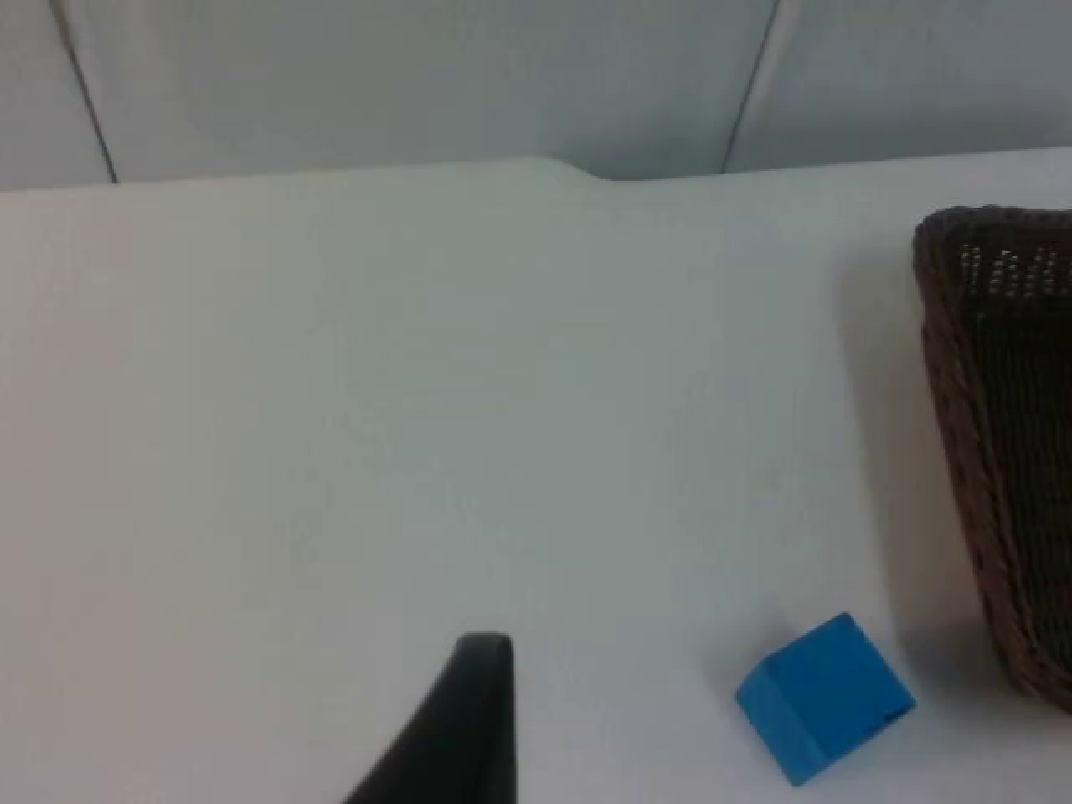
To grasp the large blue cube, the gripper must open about 6.7cm.
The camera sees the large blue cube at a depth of 44.0cm.
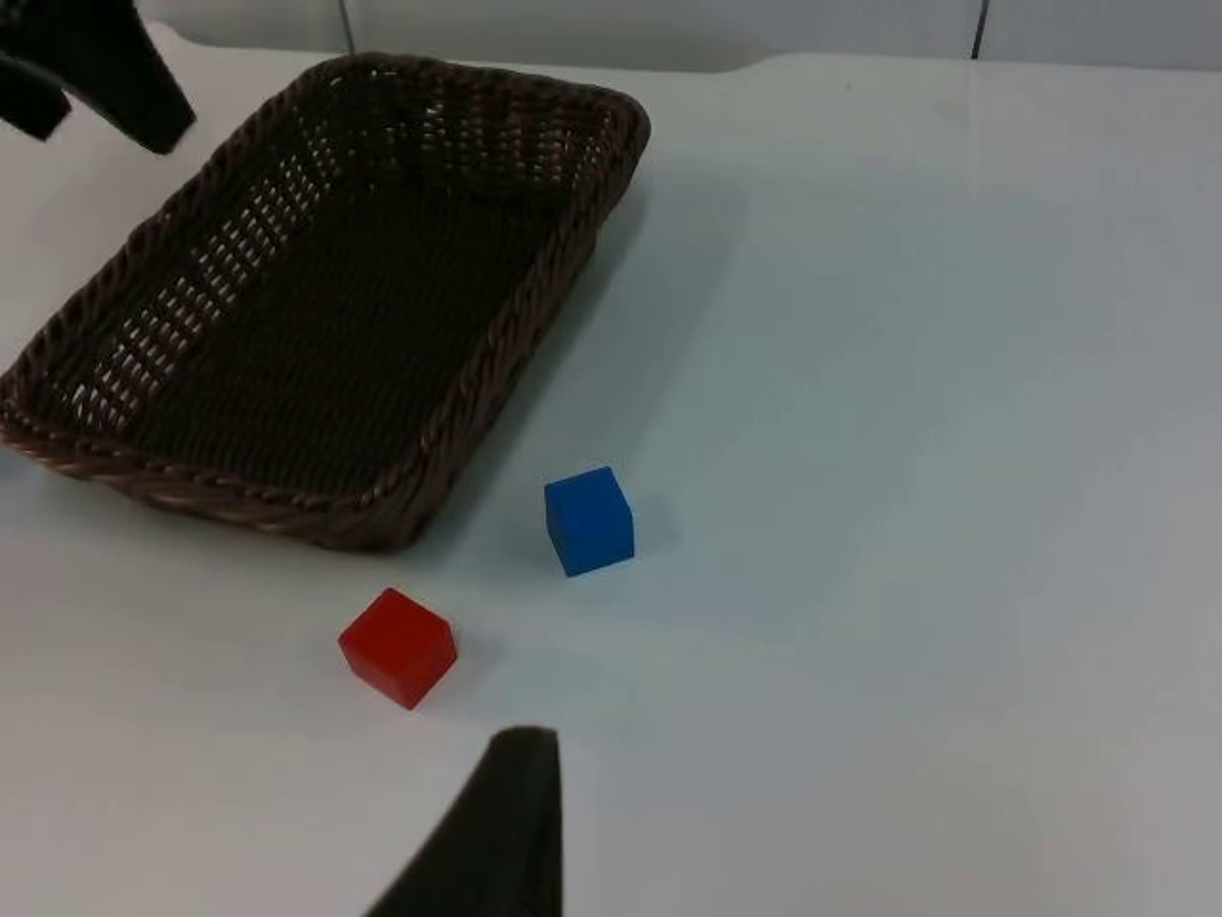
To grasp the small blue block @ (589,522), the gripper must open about 3.7cm.
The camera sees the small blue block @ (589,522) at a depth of 46.2cm.
